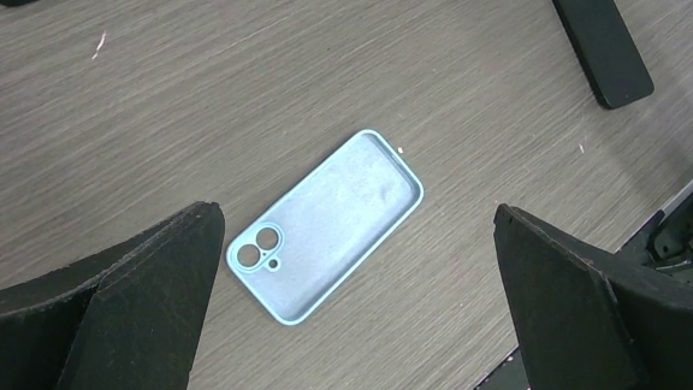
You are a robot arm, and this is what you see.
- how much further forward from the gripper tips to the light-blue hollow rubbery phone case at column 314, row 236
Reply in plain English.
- About 0.099 m, forward only.
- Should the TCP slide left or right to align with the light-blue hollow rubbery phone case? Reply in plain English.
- The light-blue hollow rubbery phone case? left.
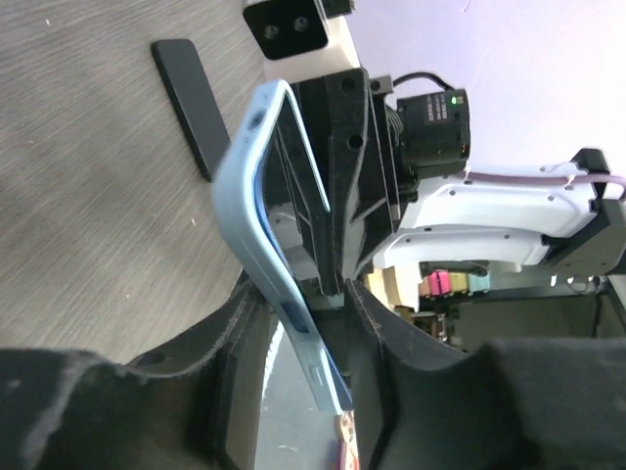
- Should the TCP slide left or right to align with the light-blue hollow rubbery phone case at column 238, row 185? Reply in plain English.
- The light-blue hollow rubbery phone case? left.
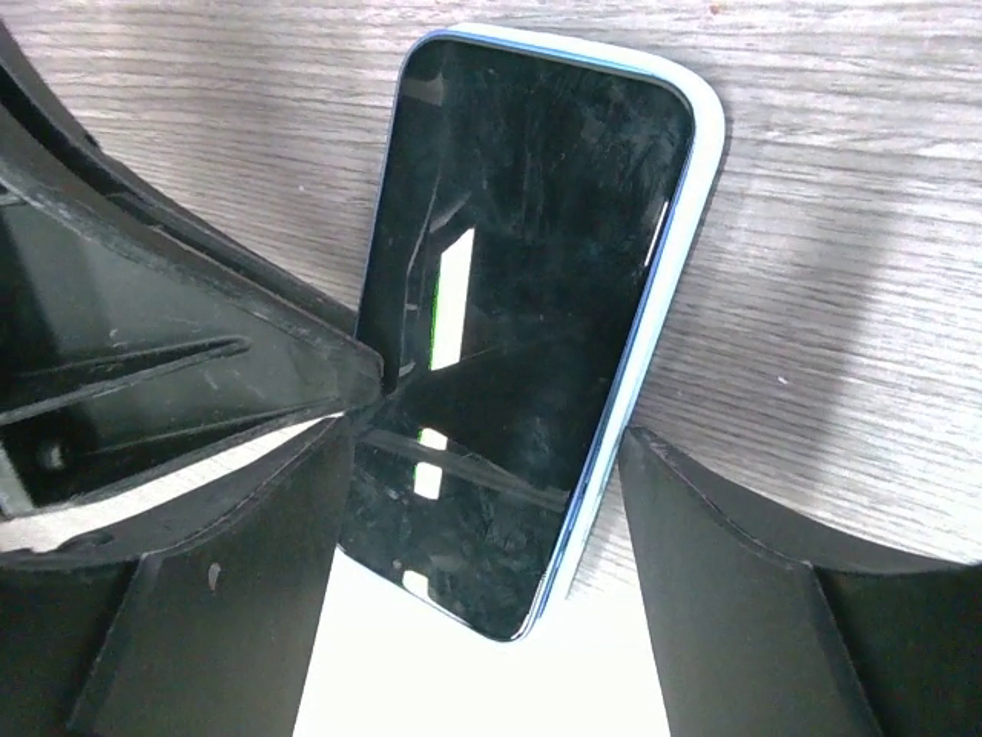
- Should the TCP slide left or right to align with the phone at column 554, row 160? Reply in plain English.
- The phone? right.
